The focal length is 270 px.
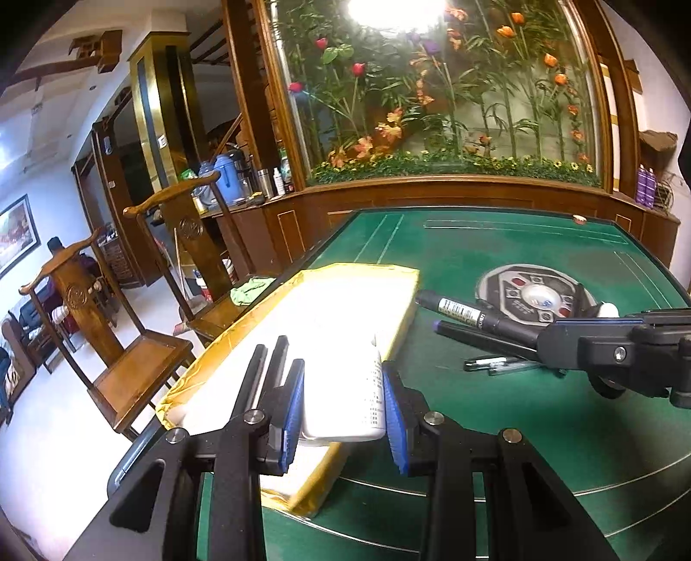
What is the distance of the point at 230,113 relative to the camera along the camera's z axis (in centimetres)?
164.6

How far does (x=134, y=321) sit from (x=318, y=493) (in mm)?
1150

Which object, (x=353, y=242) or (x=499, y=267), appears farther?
(x=353, y=242)

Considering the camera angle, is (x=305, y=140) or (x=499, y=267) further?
(x=305, y=140)

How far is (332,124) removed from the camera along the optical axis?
1235 mm

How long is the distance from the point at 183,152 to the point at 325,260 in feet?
6.406

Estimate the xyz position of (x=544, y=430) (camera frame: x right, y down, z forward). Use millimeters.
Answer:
(168, 111, 150)

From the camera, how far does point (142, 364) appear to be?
735 mm

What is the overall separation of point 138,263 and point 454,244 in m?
3.740

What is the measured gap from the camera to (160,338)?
850 millimetres

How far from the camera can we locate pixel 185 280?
210.1cm

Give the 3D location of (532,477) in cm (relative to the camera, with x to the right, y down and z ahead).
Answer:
(5.3, 5.0, 4.6)

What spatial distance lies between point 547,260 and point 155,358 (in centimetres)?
112.1

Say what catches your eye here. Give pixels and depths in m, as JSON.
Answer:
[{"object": "gold box", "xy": [296, 326], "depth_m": 0.323}, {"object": "white bottle", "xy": [346, 389], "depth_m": 0.092}, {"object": "green table", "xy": [489, 403], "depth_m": 0.192}]

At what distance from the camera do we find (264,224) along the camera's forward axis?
1462 millimetres

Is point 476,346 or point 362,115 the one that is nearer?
point 476,346

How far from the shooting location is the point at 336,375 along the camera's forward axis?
96 mm

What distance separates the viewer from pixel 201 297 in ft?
6.638
